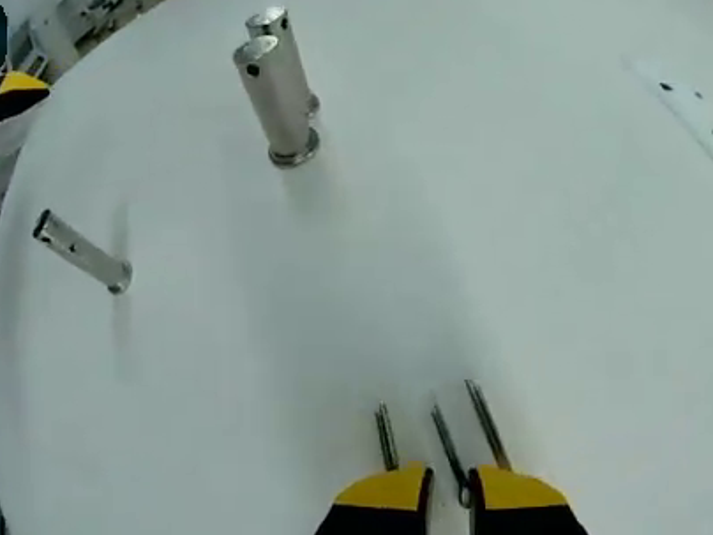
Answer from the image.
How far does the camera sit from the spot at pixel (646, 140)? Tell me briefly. 15.5 cm, roughly.
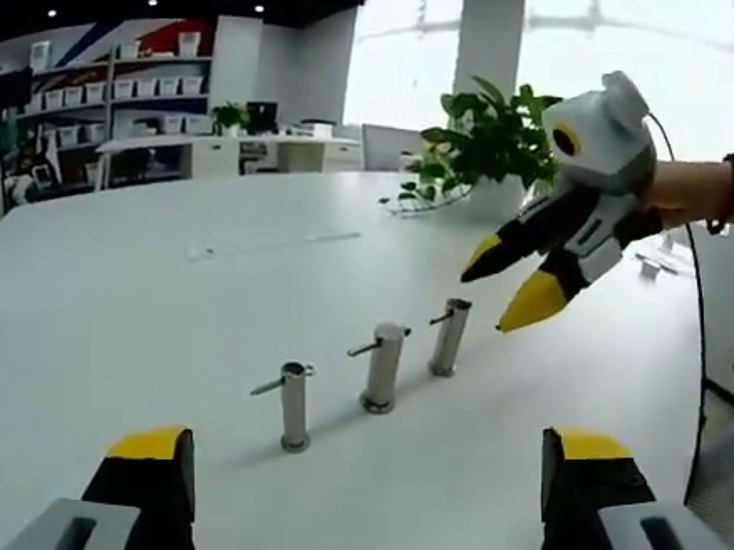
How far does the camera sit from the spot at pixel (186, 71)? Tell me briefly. 415.7 cm, roughly.
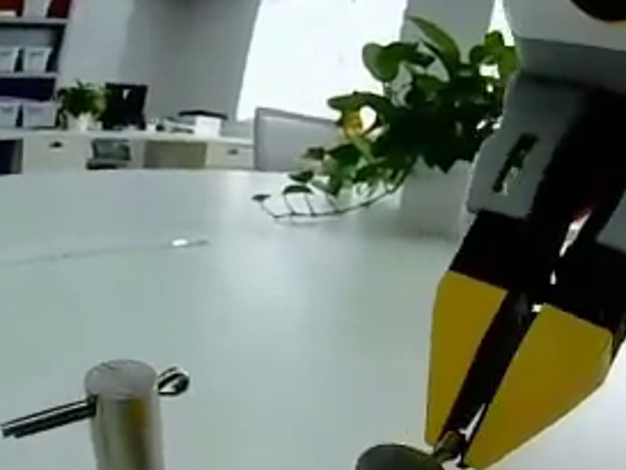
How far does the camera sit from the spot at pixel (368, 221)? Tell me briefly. 77.9 cm, roughly.
